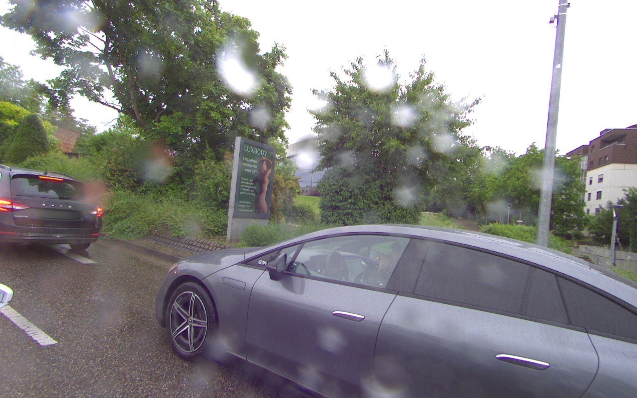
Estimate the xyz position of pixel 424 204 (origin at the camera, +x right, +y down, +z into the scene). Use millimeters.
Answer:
(2610, -75, 8158)

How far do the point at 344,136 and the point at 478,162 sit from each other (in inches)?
117

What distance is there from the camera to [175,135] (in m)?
10.8

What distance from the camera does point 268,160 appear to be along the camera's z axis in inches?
357

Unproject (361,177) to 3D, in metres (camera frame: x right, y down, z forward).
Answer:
(0.95, -0.67, 7.47)

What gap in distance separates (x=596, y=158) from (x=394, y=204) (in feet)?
222

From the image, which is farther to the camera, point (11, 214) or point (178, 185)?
point (178, 185)

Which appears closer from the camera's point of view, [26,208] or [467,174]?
[26,208]

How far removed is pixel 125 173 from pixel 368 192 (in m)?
8.93

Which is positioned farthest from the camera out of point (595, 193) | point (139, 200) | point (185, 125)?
point (595, 193)

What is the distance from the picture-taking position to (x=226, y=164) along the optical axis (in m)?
10.4

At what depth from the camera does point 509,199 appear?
4057cm

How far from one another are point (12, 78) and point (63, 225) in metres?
52.6

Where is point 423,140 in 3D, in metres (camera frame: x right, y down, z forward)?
(2.18, -1.38, 6.91)

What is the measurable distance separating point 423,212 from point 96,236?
713 cm

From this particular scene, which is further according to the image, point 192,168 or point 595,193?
point 595,193

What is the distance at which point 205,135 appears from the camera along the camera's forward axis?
11.0 metres

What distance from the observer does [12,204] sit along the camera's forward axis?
5.15 m

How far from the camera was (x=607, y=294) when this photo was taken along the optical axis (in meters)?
1.71

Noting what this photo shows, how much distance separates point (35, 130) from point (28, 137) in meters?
0.67

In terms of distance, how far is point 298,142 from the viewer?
199ft

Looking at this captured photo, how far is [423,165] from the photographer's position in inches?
287

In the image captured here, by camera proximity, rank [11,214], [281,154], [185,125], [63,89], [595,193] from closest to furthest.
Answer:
[11,214] < [185,125] < [63,89] < [281,154] < [595,193]
